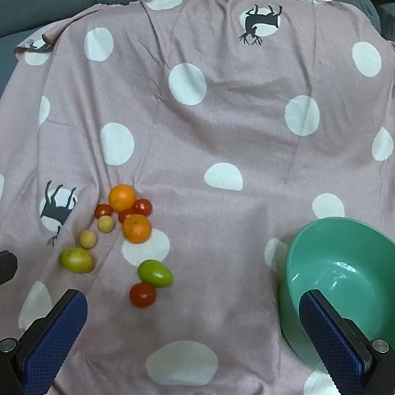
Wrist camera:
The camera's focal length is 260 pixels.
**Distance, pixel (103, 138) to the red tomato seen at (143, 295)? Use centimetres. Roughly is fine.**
26 cm

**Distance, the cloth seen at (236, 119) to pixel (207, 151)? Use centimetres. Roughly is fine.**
8 cm

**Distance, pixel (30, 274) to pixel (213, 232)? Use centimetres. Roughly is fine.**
27 cm

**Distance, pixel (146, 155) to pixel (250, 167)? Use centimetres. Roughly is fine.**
18 cm

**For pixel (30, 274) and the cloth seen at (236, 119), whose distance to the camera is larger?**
The cloth seen at (236, 119)

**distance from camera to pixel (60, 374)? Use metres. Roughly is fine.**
0.19 m

